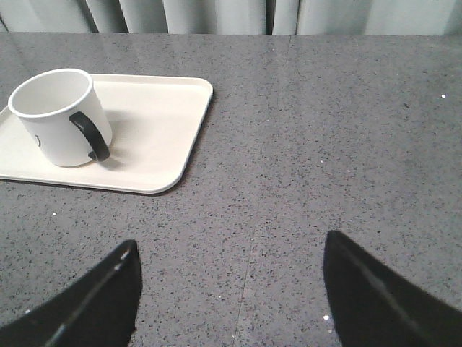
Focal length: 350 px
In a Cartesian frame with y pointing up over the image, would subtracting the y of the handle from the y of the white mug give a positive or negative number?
positive

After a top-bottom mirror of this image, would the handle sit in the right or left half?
left

